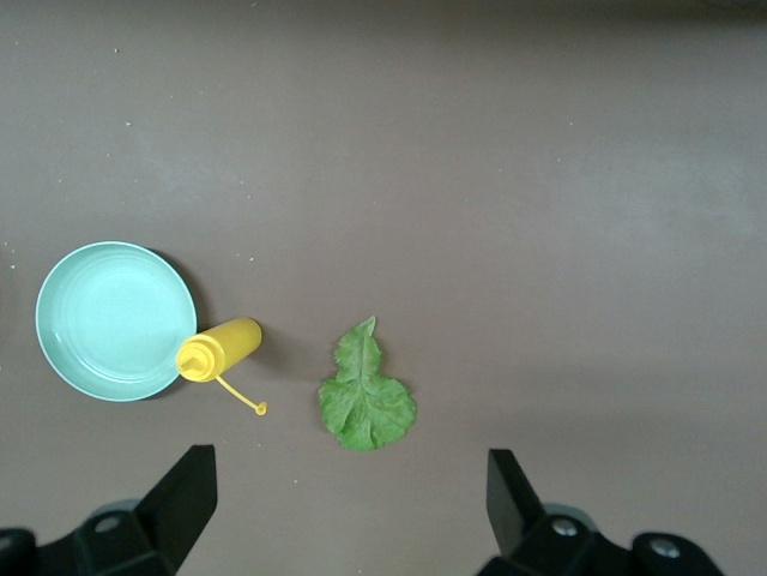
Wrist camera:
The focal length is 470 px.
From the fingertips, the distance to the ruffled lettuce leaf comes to 16.8 inches.
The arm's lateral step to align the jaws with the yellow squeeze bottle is 5.9 inches left.
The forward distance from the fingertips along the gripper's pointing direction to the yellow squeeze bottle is 11.4 inches.
